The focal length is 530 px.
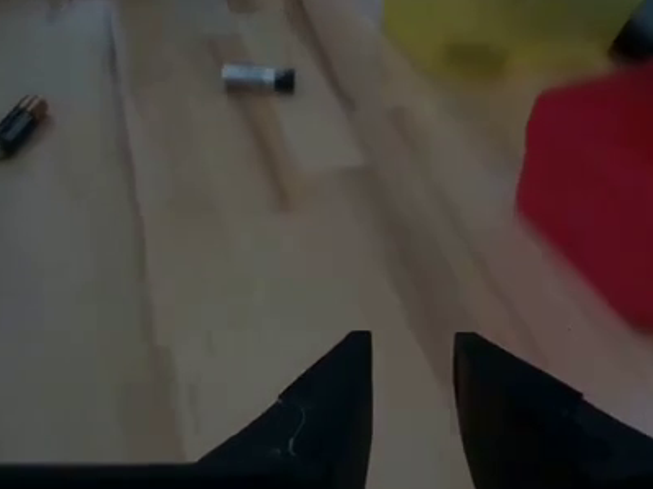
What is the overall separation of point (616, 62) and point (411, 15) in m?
0.171

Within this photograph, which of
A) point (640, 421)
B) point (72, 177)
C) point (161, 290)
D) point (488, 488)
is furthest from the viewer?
point (72, 177)

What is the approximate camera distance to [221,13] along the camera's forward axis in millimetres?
439

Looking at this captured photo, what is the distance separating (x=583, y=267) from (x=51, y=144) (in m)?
0.308

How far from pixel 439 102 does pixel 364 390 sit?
32.1cm

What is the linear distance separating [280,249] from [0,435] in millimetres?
141

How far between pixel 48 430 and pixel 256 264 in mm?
113

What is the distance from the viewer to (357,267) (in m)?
0.270

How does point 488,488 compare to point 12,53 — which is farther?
point 12,53

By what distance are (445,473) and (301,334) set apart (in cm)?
8.6

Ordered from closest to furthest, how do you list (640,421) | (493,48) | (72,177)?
1. (640,421)
2. (72,177)
3. (493,48)

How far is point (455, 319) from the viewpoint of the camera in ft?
0.821

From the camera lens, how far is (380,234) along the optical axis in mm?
285

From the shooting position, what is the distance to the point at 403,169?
0.321m

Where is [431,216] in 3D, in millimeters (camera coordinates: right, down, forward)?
(59, -15, 295)

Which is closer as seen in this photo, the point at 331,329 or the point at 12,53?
the point at 331,329

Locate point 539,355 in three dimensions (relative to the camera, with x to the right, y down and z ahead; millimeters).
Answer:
(98, 51, 237)

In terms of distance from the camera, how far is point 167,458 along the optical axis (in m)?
0.205

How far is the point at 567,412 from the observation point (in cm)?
6.7

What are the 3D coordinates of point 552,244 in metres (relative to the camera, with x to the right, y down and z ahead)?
(0.123, 0.000, 0.282)

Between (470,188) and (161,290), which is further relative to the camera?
(470,188)

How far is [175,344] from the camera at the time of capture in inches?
9.40

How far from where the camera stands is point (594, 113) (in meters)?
0.275
